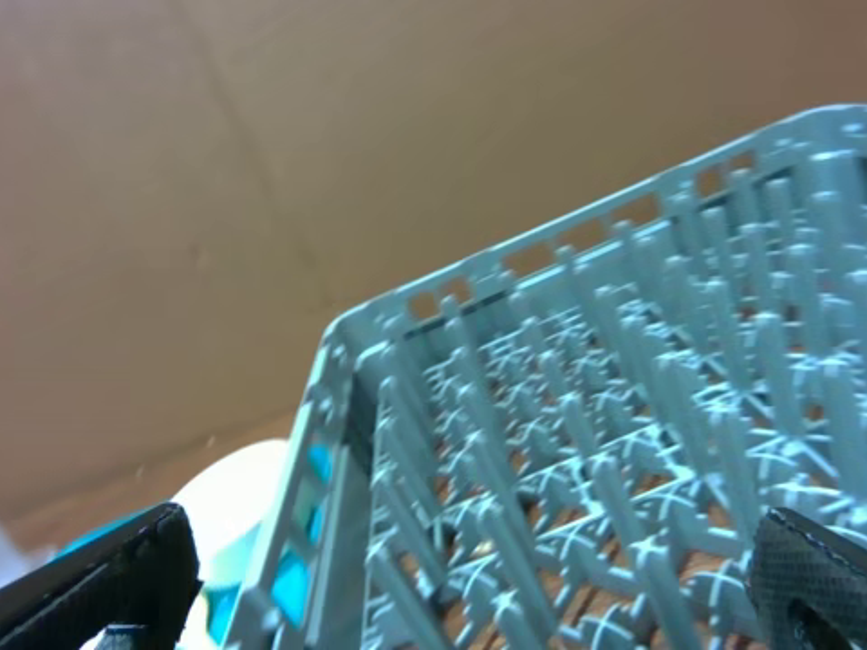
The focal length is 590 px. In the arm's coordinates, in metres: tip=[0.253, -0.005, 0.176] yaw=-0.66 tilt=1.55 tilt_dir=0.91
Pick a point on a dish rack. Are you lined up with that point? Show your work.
Dish rack: pixel (510, 416)
Going straight down, the gripper lands: below the picture
Error right in the picture ≈ -0.047 m
Error up in the picture ≈ 0.314 m
Picture right, in the arm's axes = (cos(yaw), sin(yaw)) = (cos(-0.66), sin(-0.66)) = (0.790, -0.613)
Picture up, in the arm's axes = (-sin(yaw), cos(yaw)) = (0.613, 0.790)
Move = error right × picture right + error up × picture up = -0.047 × (0.790, -0.613) + 0.314 × (0.613, 0.790) = (0.155, 0.277) m
New position = tip + move = (0.253, -0.005) + (0.155, 0.277) = (0.408, 0.272) m
Length of the move = √(0.155² + 0.277²) = 0.317 m
Lined up (within 0.02 m)? 0.317 ≥ 0.02, so no
